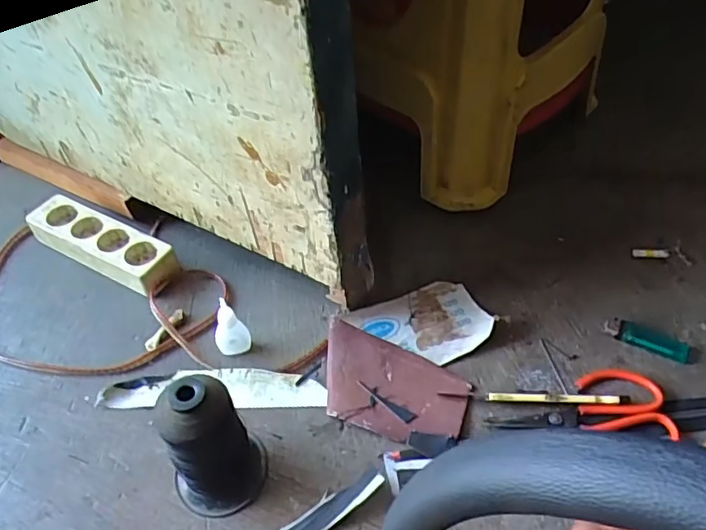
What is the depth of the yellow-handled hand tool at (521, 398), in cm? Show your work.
Edges: (440, 395), (629, 399)
Real size parallel to the image plane ≈ 18.2 cm
Apparent size = √((629 - 440)² + (399 - 395)²) = 189 px
Focal length ≈ 560 px
Depth = focal length · real size / apparent size = 560 · 18.2 / 189 = 53.9 cm
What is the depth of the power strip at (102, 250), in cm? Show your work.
Edges: (36, 207), (169, 275)
Real size parallel to the image plane ≈ 17.6 cm
Apparent size = √((169 - 36)² + (275 - 207)²) = 149 px
Depth = focal length · real size / apparent size = 560 · 17.6 / 149 = 66.1 cm
